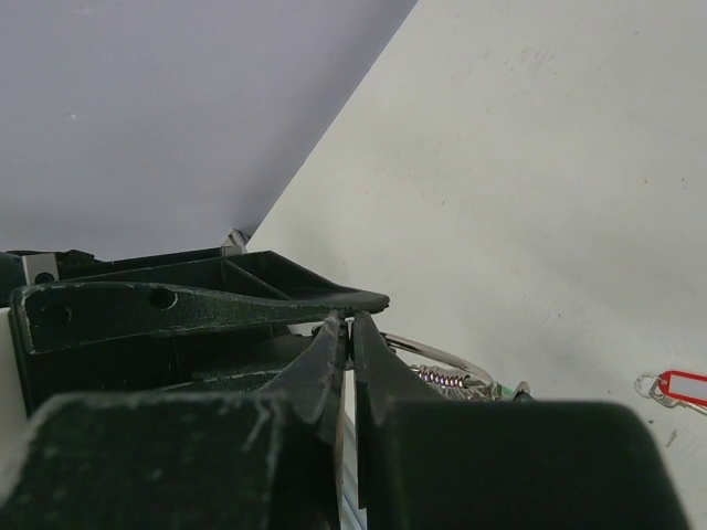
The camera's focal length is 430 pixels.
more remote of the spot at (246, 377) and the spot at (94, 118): The spot at (94, 118).
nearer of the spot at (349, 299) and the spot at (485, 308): The spot at (349, 299).
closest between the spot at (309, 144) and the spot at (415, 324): The spot at (415, 324).
